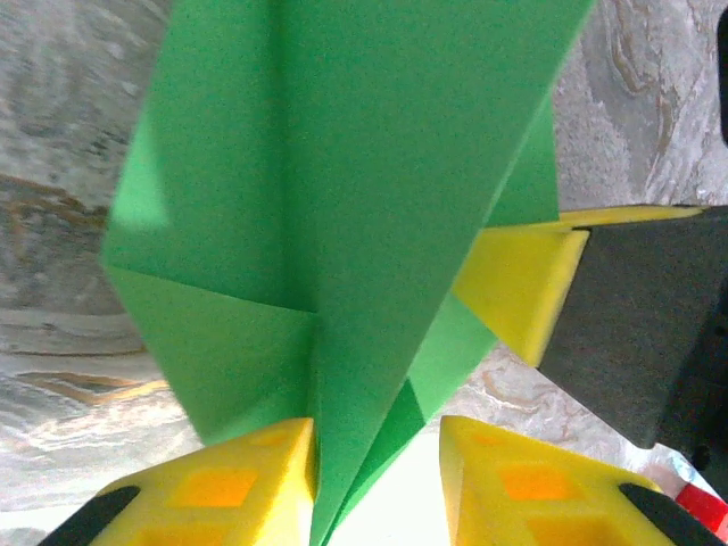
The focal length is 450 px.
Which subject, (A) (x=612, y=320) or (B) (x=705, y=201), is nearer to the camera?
(A) (x=612, y=320)

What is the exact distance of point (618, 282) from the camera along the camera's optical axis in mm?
101

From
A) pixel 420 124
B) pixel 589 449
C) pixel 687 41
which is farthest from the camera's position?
pixel 589 449

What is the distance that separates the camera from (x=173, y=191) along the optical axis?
88mm

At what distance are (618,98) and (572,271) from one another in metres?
0.122

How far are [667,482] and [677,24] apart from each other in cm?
33.7

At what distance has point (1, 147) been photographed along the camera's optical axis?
0.080 metres

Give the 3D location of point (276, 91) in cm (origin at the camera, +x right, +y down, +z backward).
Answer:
(-1.9, -3.8, -9.3)

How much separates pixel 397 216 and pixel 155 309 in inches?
2.02

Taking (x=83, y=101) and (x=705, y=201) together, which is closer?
(x=83, y=101)

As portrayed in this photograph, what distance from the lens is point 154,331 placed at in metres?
0.090

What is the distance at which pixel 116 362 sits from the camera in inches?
3.97

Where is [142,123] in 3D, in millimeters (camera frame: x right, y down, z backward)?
(-42, -28, -83)

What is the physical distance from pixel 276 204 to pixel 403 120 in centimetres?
3.6

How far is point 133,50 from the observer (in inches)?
3.45

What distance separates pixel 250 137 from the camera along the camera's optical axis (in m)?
0.093

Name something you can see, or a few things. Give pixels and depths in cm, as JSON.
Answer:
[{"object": "plane", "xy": [341, 205], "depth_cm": 8.7}]

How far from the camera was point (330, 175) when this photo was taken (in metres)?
0.088
